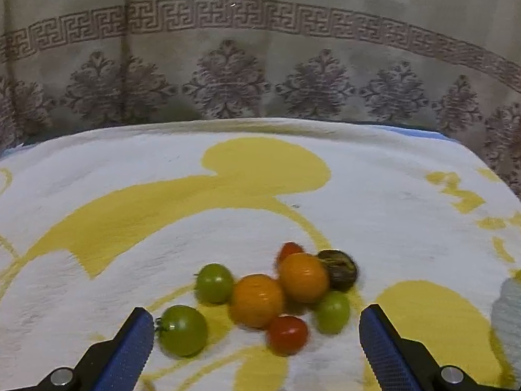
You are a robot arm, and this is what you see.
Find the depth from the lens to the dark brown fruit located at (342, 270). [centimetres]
24.9 cm

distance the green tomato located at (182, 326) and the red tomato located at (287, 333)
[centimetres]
6.9 cm

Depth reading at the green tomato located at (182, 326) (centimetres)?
19.9 cm

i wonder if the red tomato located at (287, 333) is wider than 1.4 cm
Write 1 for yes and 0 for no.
1

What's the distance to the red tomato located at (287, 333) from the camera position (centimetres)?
20.7 cm

